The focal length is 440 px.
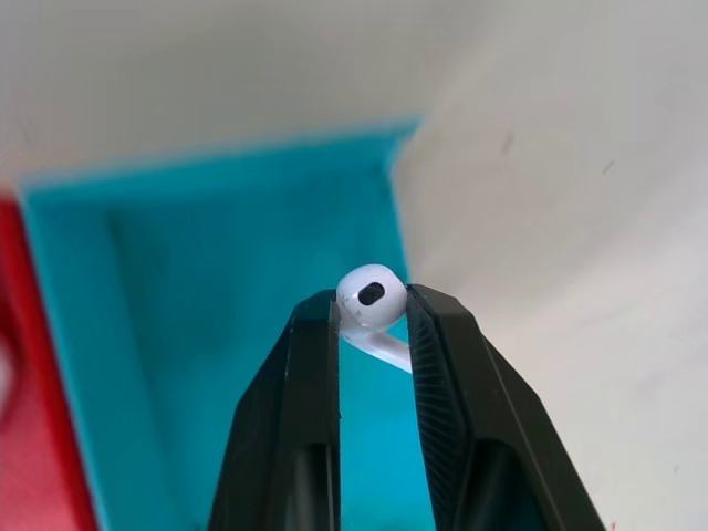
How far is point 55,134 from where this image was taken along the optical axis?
10.9cm

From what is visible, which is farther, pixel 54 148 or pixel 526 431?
pixel 54 148

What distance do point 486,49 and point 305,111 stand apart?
2.15 inches

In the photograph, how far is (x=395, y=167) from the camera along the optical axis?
0.120 m

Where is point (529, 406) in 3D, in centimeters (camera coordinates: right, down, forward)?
(2.7, 2.1, 6.4)

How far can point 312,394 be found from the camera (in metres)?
0.064

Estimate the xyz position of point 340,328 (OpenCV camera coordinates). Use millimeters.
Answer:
(-2, 14, 97)

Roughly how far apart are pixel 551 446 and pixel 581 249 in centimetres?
9.1

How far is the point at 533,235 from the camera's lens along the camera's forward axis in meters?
0.131

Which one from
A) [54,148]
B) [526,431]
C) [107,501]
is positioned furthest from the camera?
[54,148]

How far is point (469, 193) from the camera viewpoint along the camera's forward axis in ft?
0.414

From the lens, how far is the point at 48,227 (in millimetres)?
81

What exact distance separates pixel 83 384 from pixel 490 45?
0.131 metres

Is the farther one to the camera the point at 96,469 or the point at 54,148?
the point at 54,148

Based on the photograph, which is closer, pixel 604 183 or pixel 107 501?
pixel 107 501

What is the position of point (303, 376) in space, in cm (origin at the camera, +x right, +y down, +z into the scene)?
(-0.7, 1.7, 6.7)

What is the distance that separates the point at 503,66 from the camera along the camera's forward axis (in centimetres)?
12.5

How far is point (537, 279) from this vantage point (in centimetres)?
13.3

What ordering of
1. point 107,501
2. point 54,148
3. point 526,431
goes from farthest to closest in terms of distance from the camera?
point 54,148 → point 107,501 → point 526,431

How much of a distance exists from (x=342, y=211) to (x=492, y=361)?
0.188ft

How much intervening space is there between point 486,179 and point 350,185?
1.67 inches

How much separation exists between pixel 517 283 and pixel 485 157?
3.9 centimetres

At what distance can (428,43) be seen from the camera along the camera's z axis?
0.393 ft
